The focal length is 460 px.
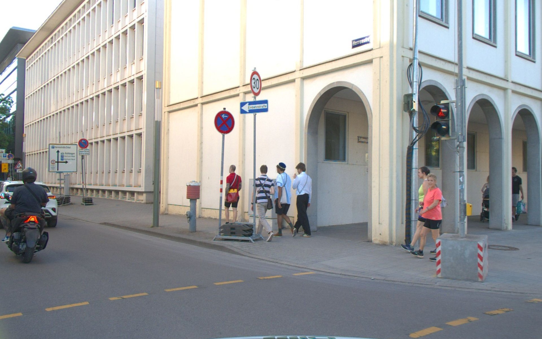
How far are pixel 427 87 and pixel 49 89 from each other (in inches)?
1688

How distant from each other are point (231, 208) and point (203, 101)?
195 inches

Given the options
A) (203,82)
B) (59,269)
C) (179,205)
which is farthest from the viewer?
(179,205)

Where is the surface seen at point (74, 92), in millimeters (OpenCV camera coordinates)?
(-18027, -6354, 40836)

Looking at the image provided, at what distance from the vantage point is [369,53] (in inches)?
428

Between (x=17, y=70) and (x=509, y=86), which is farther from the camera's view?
(x=17, y=70)

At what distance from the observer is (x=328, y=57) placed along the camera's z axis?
1208 centimetres

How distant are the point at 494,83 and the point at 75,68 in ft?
111

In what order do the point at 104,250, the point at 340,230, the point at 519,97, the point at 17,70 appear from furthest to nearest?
the point at 17,70
the point at 519,97
the point at 340,230
the point at 104,250

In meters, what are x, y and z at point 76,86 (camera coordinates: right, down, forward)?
(-16.44, -6.33, 37.58)

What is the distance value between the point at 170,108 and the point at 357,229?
9.95 meters

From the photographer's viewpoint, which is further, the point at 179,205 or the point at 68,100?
the point at 68,100

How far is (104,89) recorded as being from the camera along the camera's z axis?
31907 mm

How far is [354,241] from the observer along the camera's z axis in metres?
10.7

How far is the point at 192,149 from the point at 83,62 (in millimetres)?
23771

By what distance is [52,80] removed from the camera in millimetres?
43776

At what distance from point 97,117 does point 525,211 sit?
28.3 metres

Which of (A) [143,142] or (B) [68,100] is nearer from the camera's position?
(A) [143,142]

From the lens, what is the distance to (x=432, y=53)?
11.2 metres

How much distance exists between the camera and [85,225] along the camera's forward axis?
53.6 feet

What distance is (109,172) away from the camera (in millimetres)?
31360

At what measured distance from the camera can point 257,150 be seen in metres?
14.5

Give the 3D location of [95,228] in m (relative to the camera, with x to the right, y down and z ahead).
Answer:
(-6.01, 1.98, 15.23)
